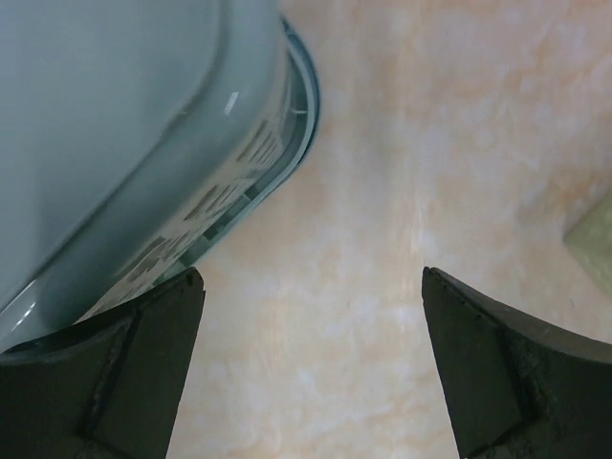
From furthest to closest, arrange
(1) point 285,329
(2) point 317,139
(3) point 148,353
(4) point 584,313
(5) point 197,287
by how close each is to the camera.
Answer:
1. (4) point 584,313
2. (1) point 285,329
3. (2) point 317,139
4. (5) point 197,287
5. (3) point 148,353

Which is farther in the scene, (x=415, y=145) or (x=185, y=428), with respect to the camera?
(x=185, y=428)

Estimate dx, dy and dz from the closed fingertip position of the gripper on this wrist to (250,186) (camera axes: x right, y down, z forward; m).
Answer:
(-0.040, -0.047, 0.093)

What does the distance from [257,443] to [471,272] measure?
209mm

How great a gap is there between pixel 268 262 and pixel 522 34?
0.737 feet

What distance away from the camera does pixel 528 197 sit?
0.869 feet

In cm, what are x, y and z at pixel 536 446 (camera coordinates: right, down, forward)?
(4.6, 4.4, 7.5)

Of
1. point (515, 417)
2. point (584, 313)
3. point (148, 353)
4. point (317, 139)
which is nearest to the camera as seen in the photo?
point (515, 417)

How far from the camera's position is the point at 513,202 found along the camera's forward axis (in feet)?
0.868

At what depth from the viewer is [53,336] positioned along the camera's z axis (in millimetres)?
83

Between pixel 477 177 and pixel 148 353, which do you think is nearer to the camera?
pixel 148 353

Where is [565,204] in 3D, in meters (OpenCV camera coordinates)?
(0.185, -0.019, 0.269)

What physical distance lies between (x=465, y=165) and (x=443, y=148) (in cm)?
2.0

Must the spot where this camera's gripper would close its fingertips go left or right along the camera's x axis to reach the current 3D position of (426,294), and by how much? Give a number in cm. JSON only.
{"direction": "right", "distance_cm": 4.3}

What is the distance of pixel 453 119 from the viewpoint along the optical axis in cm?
24.8

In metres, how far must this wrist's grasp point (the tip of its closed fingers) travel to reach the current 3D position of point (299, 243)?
0.108

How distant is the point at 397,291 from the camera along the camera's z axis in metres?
0.271

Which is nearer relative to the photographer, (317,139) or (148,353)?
(148,353)

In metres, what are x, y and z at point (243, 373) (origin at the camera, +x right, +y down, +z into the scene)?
(-0.050, 0.105, 0.273)

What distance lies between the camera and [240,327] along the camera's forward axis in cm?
26.5

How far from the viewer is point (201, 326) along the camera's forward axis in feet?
0.860

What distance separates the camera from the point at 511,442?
8.2 centimetres

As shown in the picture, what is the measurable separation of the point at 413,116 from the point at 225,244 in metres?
0.151

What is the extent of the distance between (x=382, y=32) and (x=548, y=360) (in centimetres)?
22.1

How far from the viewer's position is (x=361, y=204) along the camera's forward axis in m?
0.254

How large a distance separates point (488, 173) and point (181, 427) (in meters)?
0.290

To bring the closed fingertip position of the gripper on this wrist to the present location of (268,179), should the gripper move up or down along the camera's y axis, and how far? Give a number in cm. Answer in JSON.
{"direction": "up", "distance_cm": 5.2}
